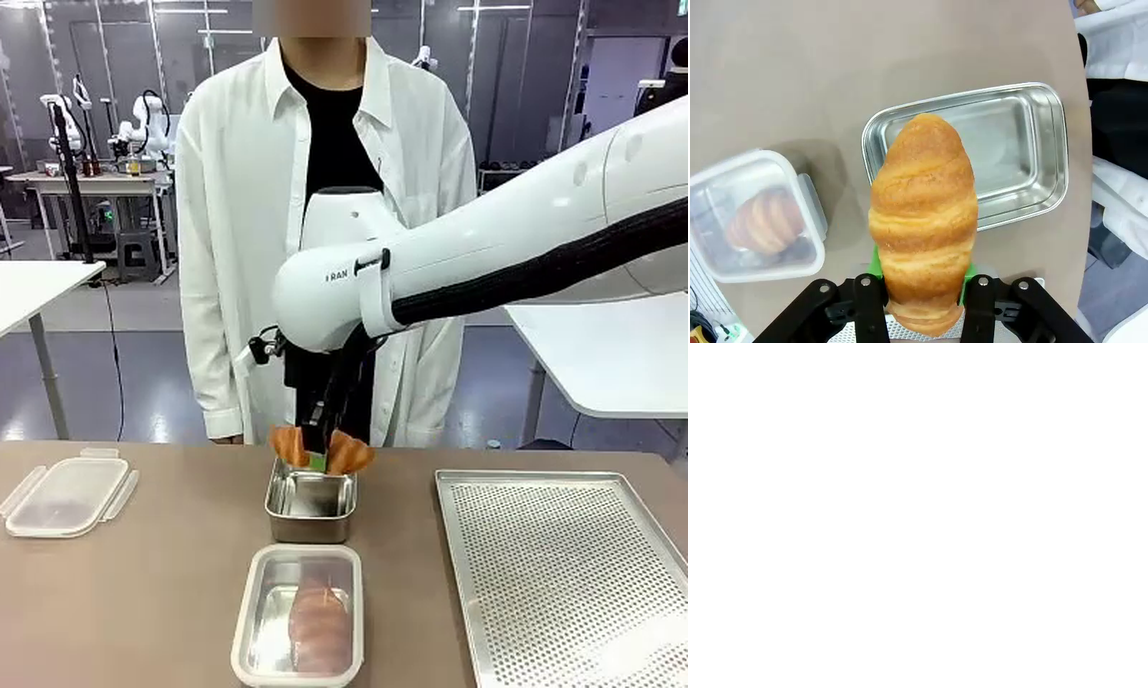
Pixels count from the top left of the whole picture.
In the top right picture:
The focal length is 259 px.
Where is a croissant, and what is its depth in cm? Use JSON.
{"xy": [923, 215], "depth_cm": 9.9}
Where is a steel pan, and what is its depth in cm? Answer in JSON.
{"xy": [1034, 158], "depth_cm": 26.9}
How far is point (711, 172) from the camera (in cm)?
20.1
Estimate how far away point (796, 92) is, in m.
0.243
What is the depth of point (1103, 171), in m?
0.319
